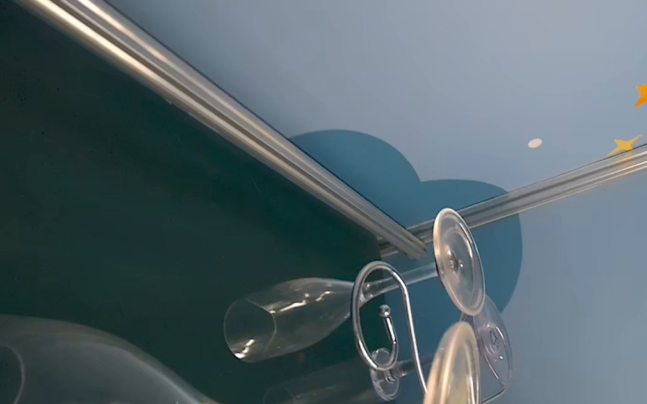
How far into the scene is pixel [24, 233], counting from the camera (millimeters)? 435 mm
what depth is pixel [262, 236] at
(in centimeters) 66.9 cm
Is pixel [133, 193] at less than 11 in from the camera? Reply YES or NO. NO
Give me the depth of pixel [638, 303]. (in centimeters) 66.6 cm
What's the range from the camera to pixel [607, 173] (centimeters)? 74.8 cm
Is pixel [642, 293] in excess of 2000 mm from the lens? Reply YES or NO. NO
